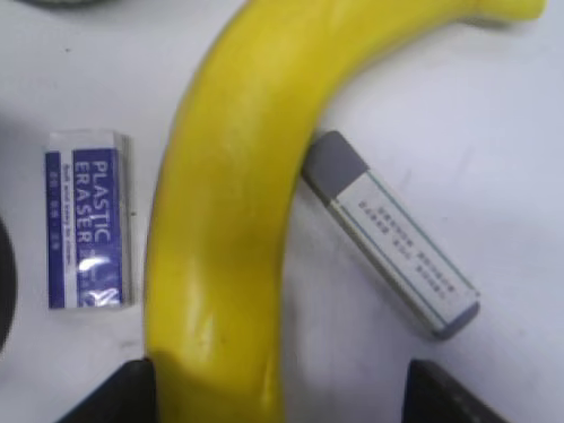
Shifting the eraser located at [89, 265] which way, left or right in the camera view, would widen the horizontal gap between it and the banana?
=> left
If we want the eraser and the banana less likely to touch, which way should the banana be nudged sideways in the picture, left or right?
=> right
